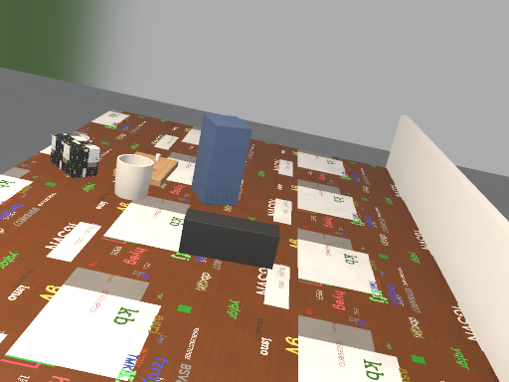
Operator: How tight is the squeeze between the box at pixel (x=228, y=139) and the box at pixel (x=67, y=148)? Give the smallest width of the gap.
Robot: 18cm
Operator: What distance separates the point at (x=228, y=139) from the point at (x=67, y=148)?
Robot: 30cm
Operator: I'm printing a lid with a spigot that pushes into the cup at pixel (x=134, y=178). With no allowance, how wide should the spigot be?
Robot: 6cm
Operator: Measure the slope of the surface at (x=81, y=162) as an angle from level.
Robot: 90°
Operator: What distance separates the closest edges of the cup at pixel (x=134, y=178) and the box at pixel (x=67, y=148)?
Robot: 6cm
